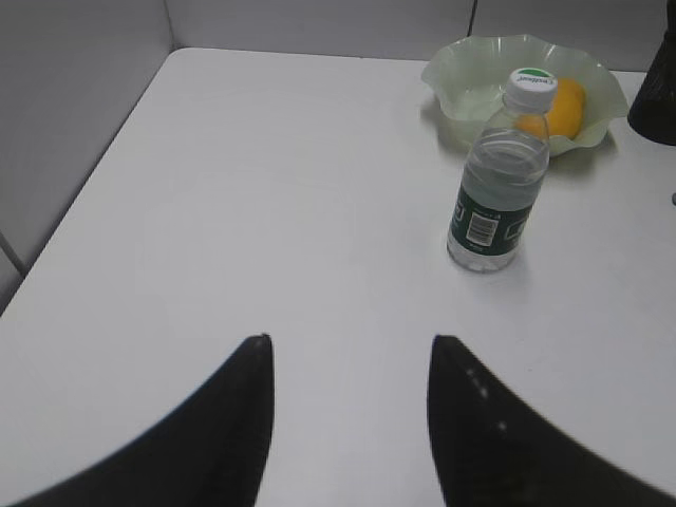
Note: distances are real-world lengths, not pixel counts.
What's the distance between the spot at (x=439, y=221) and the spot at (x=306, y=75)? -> About 29.5 centimetres
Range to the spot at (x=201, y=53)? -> About 70.3 centimetres
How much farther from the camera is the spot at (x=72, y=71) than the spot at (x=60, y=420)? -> About 12.9 centimetres
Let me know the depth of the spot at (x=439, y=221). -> About 49.5 centimetres
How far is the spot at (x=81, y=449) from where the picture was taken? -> About 34.5 centimetres
